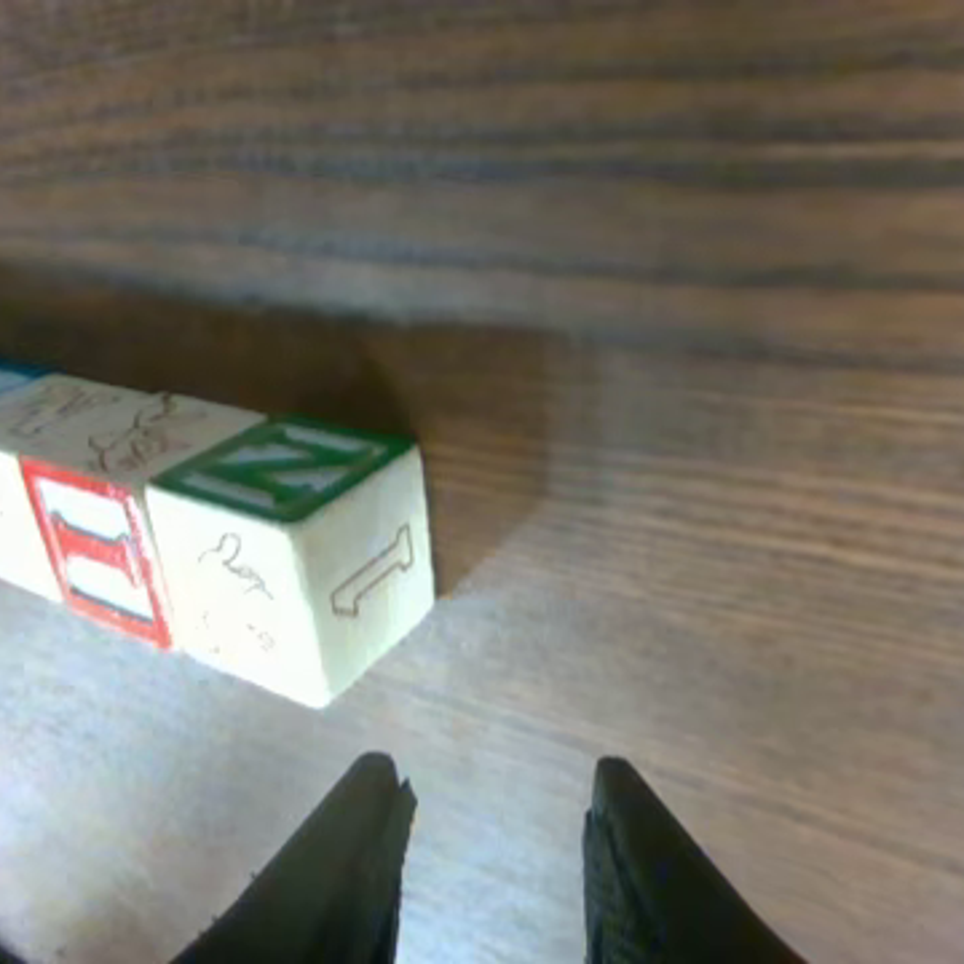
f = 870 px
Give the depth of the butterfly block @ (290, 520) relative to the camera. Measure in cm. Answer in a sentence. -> The depth of the butterfly block @ (290, 520) is 11.4 centimeters.
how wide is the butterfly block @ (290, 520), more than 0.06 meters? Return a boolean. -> False
